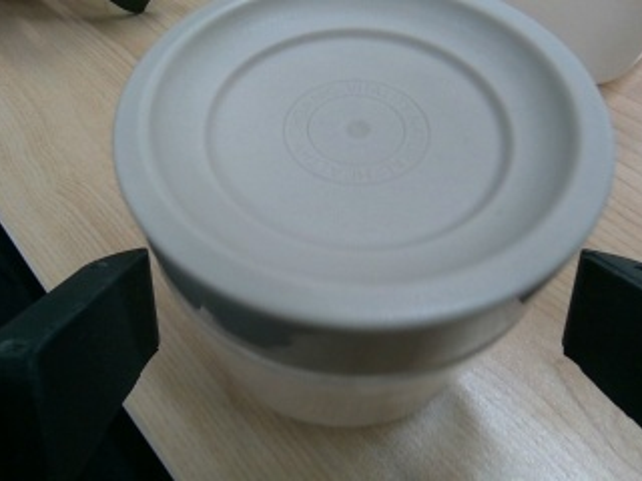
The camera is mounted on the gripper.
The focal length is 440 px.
measured depth of the point at (378,91) ... 86 mm.
the counter near (25,121) or the lidded cup near (362,151) nearer camera ... The lidded cup.
more distant: the tub near (608,33) or the point at (191,61) ... The tub near (608,33).
distance camera to the point at (221,427) ... 126 mm.
depth gap the point at (251,441) vs the point at (426,91) ... 40 mm.
the point at (309,115) range from camera ... 83 mm.
the tub near (608,33) to the counter near (25,121) dist ... 243 mm.
